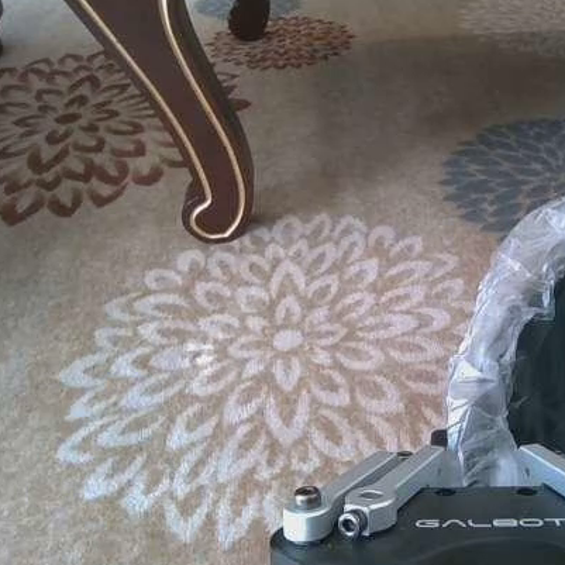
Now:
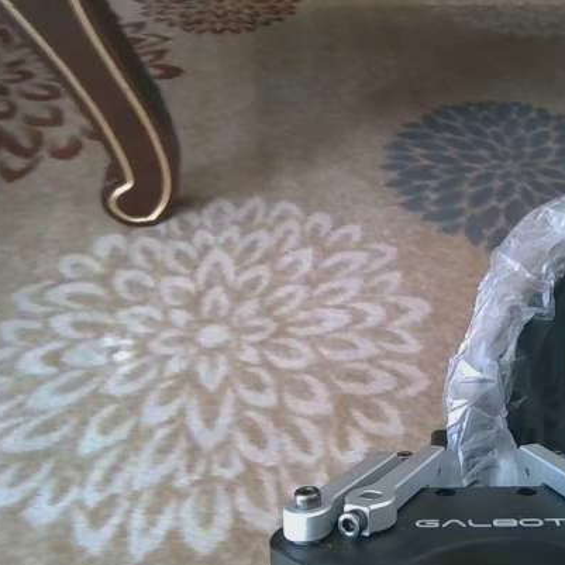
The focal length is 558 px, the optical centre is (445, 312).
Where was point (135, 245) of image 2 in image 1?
[213, 259]
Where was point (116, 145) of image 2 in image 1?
[199, 167]
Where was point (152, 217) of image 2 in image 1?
[227, 234]
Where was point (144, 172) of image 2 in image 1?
[222, 191]
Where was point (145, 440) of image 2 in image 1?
[228, 436]
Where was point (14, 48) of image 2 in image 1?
[101, 91]
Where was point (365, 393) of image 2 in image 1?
[435, 393]
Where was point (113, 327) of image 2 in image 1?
[195, 334]
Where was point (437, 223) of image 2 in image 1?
[496, 233]
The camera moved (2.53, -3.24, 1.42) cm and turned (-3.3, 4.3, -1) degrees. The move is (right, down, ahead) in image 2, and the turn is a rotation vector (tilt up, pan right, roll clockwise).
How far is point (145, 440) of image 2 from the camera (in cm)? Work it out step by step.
Match in image 1: (228, 436)
Lens distortion: small
Without the rotation = (228, 436) rotated by (3.3, -4.3, 1) degrees = (179, 402)
Disparity in y = 402 − 440 = -38 px
Pixels from centre = 402 − 312 = 90 px
Depth = (focal length × move down − pixels from centre × move ahead) / disparity = (558 × (-3.24) − 90 × 1.42) / (-38) = (-1807.92 − 127.8) / (-38) = -1935.72 / (-38) = 50.9 cm
